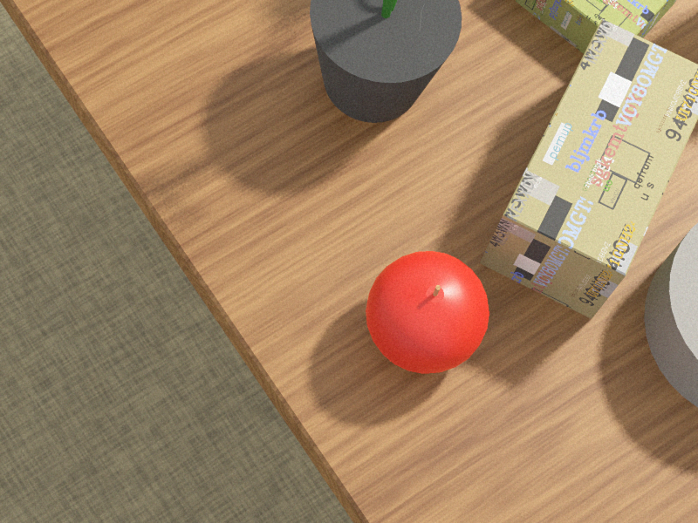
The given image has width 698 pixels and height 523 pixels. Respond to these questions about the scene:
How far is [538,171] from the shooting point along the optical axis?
75.0 centimetres

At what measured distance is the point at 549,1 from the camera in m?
0.84

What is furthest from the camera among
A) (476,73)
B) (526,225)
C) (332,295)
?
(476,73)

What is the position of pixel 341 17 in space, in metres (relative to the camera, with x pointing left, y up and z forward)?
(0.004, 0.130, 0.771)

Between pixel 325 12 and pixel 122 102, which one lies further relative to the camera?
pixel 122 102

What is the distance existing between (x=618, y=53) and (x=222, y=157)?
0.23 m

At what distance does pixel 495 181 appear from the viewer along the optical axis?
826mm

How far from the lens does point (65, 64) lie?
32.64 inches

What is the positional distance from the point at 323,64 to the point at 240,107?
66 mm

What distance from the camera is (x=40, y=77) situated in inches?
60.55

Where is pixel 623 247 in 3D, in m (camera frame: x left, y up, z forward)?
(-0.140, 0.007, 0.739)

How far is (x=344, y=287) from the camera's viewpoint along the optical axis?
0.80 meters

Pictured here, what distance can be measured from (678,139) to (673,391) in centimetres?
13.9

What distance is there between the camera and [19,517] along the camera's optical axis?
4.517 ft

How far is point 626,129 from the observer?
76.3 centimetres

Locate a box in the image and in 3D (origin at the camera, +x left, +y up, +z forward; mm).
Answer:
[598,172], at (-130, 47, 753)

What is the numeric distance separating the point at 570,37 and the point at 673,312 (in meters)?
0.19

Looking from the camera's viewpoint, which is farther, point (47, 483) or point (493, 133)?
point (47, 483)
